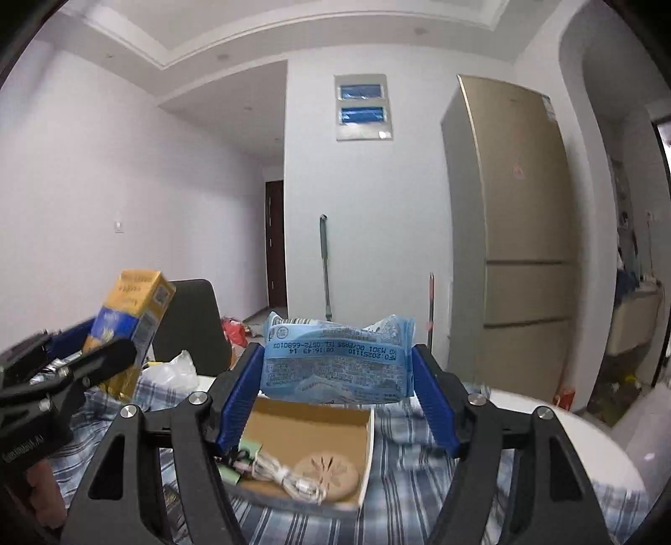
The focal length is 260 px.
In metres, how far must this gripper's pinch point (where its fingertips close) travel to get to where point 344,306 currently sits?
1.330

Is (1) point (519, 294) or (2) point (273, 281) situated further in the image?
(2) point (273, 281)

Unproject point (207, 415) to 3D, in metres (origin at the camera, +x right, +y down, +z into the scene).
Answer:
(-0.041, 0.044, 0.068)

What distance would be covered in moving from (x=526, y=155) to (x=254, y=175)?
148.52 inches

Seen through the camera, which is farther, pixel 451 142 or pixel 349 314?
pixel 349 314

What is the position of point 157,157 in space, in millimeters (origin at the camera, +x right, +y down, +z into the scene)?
(-1545, -1078, 1677)

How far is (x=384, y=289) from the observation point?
55.56 inches

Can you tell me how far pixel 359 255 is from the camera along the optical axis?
1.413 meters

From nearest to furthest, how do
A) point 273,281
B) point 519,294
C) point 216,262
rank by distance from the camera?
point 519,294, point 216,262, point 273,281

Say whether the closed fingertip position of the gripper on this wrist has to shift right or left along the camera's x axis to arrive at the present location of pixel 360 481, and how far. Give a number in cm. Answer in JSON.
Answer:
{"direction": "right", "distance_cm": 3.0}

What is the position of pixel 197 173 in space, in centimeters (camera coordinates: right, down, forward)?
(-146.3, -113.6, 230.8)

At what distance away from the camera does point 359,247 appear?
4.623ft

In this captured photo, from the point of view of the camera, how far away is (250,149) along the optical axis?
3227 millimetres

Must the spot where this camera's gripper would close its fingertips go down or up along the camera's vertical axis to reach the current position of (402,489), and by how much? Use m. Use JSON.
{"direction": "down", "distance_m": 0.208}

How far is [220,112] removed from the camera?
6.540 feet

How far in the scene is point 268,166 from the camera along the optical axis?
4.035m

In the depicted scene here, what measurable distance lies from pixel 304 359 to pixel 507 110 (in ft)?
4.063

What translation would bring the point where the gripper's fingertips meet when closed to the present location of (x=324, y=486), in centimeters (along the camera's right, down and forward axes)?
(-1.3, 20.3, 10.0)

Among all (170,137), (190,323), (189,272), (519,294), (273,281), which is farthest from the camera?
(273,281)

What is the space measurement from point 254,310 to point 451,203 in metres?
3.242

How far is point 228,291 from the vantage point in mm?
3056

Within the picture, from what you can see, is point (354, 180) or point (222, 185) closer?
point (354, 180)

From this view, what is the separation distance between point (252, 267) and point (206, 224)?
1.294m

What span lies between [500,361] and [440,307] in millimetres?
540

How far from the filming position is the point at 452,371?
4.165 ft

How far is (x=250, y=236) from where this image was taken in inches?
145.64

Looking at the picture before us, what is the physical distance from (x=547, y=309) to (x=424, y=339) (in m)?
0.736
